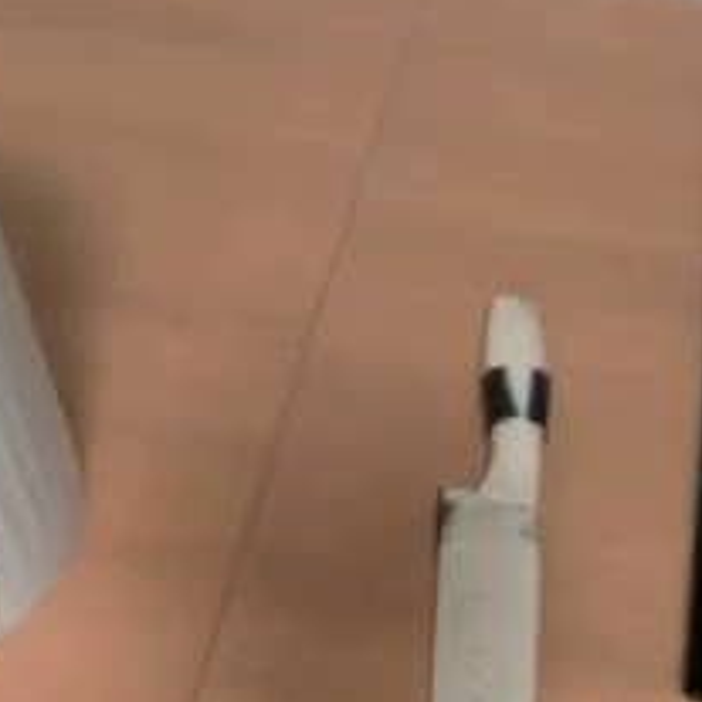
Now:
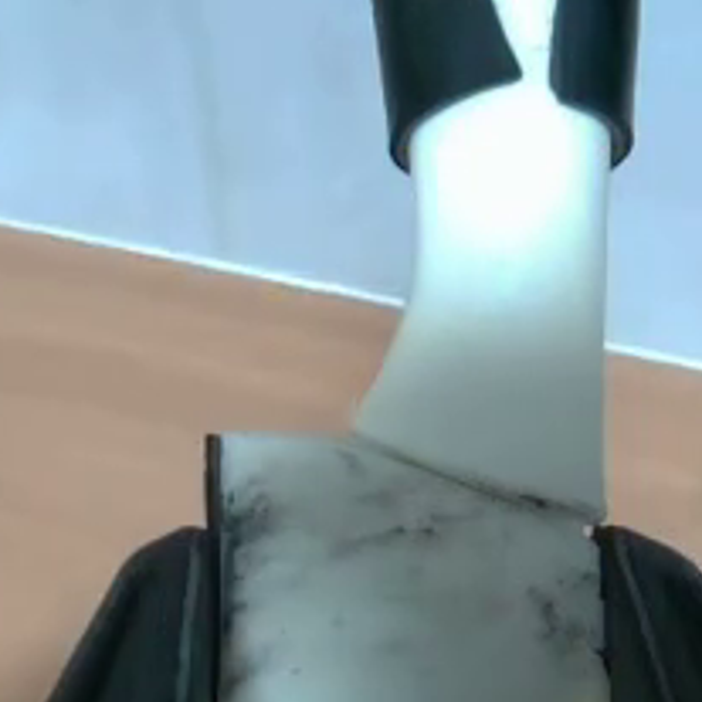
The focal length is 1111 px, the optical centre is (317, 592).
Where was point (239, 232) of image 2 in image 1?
out of view
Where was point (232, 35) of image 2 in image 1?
out of view
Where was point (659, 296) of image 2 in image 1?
out of view
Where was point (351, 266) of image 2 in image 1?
out of view
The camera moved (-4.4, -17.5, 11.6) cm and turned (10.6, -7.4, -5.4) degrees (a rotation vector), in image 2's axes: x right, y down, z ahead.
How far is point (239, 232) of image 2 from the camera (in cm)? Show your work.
Match in image 1: out of view, so can't triangulate
Estimated depth: about 68.7 cm
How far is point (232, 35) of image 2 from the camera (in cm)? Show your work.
Match in image 1: out of view, so can't triangulate
Estimated depth: about 58.5 cm
